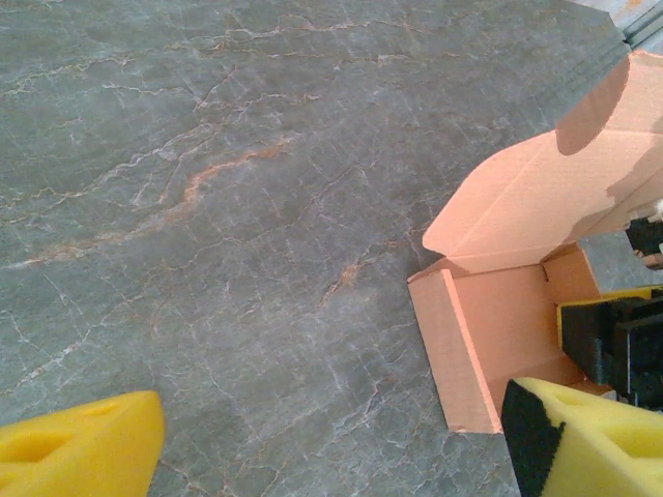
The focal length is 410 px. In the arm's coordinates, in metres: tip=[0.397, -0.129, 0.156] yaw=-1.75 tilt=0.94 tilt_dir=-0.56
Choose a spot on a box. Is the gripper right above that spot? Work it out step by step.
Box: at (567, 185)
Going straight down, the gripper lands at: (213, 411)
Offset right in the picture ≈ 0.160 m
Offset up in the picture ≈ 0.113 m
Picture right, in the arm's axes = (cos(yaw), sin(yaw)) = (cos(-1.75), sin(-1.75)) = (-0.178, -0.984)
Picture up, in the arm's axes = (-sin(yaw), cos(yaw)) = (0.984, -0.178)
Move = offset right · picture right + offset up · picture up = 0.160 · (-0.178, -0.984) + 0.113 · (0.984, -0.178) = (0.083, -0.178) m
New position = tip + move = (0.397, -0.129) + (0.083, -0.178) = (0.480, -0.307) m
Length of the move = √(0.083² + (-0.178)²) = 0.196 m
Lined up (within 0.02 m)? 0.196 ≥ 0.02, so no
